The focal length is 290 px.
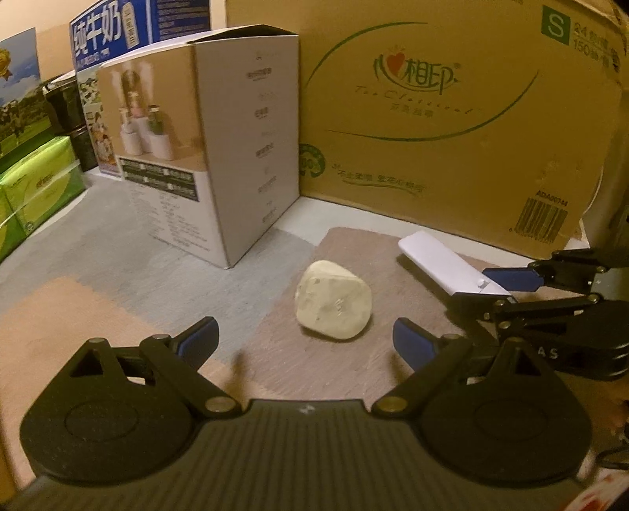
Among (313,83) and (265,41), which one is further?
(313,83)

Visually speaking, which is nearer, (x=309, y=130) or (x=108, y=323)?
(x=108, y=323)

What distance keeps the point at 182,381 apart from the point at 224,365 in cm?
12.0

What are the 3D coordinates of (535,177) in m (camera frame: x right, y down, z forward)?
(0.211, -0.066, 0.205)

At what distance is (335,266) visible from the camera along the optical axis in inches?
7.60

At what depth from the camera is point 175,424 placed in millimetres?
50

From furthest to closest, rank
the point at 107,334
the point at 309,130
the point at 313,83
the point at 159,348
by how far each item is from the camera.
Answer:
the point at 309,130 → the point at 313,83 → the point at 107,334 → the point at 159,348

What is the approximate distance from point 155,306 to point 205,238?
71 mm

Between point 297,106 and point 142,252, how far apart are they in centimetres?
20.8

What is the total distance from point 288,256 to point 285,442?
212 millimetres

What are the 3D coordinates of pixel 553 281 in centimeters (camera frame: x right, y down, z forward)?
(18.0, 2.4, 15.7)

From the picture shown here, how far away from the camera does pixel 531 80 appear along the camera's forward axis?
0.156 meters

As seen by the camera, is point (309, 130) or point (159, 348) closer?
point (159, 348)

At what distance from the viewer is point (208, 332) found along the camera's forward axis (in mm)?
128

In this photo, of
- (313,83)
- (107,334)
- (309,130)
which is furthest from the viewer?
(309,130)

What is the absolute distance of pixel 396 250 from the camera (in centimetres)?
26.5

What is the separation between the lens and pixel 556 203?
207mm

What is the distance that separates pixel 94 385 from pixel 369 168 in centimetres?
27.7

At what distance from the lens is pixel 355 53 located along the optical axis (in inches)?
8.30

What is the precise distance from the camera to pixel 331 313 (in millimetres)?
184

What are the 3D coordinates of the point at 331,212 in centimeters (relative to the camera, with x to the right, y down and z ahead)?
(2.6, -3.8, 30.8)

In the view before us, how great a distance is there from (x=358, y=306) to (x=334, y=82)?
0.195 m

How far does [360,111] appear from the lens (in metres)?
0.245
